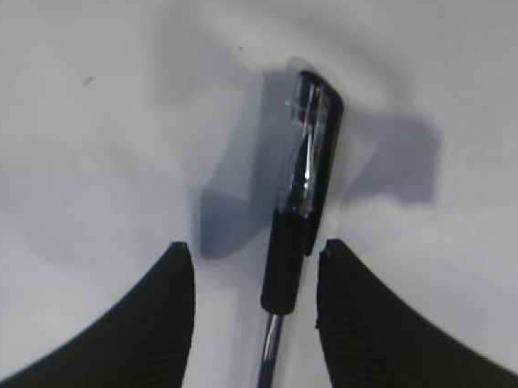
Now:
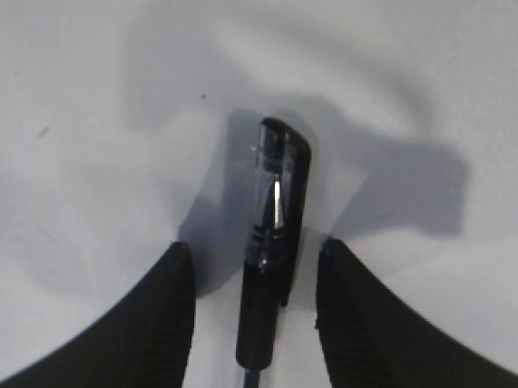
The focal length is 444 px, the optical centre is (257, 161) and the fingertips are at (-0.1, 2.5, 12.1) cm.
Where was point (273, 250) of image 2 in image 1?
[303, 199]
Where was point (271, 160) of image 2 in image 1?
[307, 111]
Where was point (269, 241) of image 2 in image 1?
[300, 190]
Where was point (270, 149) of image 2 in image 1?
[307, 99]
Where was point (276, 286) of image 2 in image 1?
[303, 234]
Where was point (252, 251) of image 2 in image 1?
[283, 199]
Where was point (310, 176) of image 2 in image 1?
[341, 130]
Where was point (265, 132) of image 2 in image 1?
[302, 83]
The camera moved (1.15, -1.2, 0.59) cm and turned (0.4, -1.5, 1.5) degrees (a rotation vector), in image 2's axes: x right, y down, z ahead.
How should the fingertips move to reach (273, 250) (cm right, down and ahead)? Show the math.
In image 1: (303, 199)
Lens distortion: small
Corrected for the turn = (303, 199) rotated by (-0.4, 1.5, -1.5) degrees = (316, 201)
Disparity in y = 201 - 250 = -49 px
Pixels from centre = 201 - 161 = 40 px
Depth = (focal length × move down - pixels from centre × move ahead) / disparity = (444 × (-1.2) - 40 × 0.59) / (-49) = (-532.8 - 23.6) / (-49) = -556.4 / (-49) = 11.4 cm
Right of the camera = (x - centre x) × depth / focal length = (273 - 257) × 11.4 / 444 = 0.4 cm
Down from the camera = (y - centre y) × depth / focal length = (250 - 161) × 11.4 / 444 = 2.3 cm
From the fingertips = (right, down, depth) - fingertips = (0.4, 2.3, 11.4) - (-0.1, 2.5, 12.1) = (0.5, -0.2, -0.7) cm
Would the fingertips close on that exact spot? yes
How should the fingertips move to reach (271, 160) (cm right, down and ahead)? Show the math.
In image 1: (307, 111)
Lens distortion: small
Corrected for the turn = (307, 111) rotated by (-0.4, 1.5, -1.5) degrees = (317, 113)
Disparity in y = 113 - 160 = -47 px
Pixels from centre = 113 - 161 = -48 px
Depth = (focal length × move down - pixels from centre × move ahead) / disparity = (444 × (-1.2) - (-48) × 0.59) / (-47) = (-532.8 - (-28.32)) / (-47) = -504.48 / (-47) = 10.7 cm
Right of the camera = (x - centre x) × depth / focal length = (271 - 257) × 10.7 / 444 = 0.3 cm
Down from the camera = (y - centre y) × depth / focal length = (160 - 161) × 10.7 / 444 = 0.0 cm
From the fingertips = (right, down, depth) - fingertips = (0.3, 0.0, 10.7) - (-0.1, 2.5, 12.1) = (0.4, -2.5, -1.4) cm
Would the fingertips close on that exact spot? no
